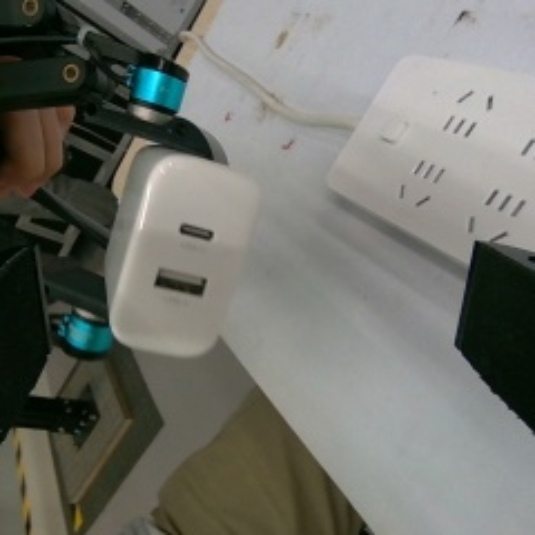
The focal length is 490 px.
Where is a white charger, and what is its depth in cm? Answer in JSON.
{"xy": [183, 228], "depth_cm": 11.3}
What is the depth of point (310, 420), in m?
0.284
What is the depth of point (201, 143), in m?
0.136
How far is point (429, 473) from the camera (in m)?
0.226
